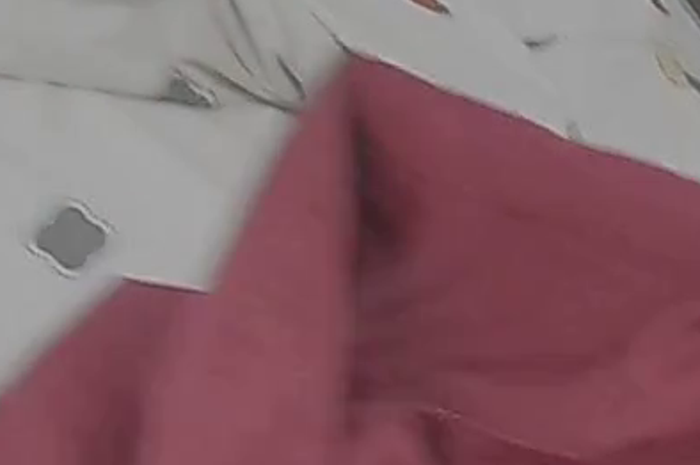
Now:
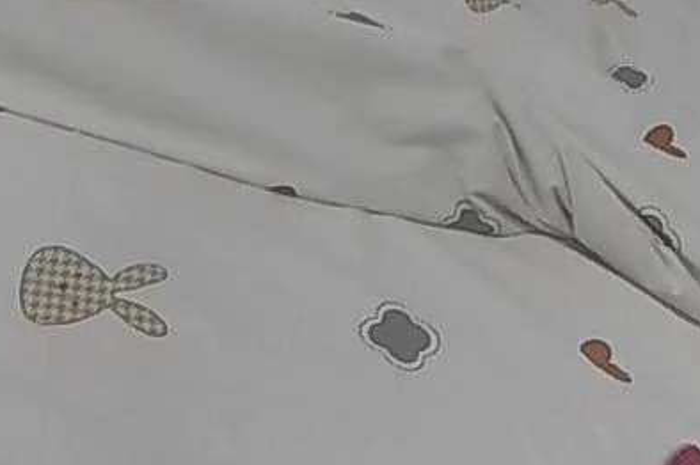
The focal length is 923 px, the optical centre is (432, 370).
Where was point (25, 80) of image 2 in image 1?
out of view
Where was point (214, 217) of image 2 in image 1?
out of view
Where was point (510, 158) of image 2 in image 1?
[224, 17]
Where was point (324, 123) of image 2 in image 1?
out of view
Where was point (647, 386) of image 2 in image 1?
hidden
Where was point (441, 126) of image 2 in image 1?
out of view
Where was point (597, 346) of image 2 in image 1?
hidden
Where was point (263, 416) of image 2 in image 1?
out of view
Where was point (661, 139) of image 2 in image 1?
out of view
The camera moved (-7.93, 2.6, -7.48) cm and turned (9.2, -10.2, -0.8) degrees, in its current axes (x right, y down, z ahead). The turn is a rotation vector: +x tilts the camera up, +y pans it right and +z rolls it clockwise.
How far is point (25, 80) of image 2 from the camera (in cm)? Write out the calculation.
Same point in image 1: out of view, so can't triangulate
Depth: about 56.7 cm
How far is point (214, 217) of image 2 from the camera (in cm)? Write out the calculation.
Same point in image 1: out of view, so can't triangulate
Depth: about 55.9 cm
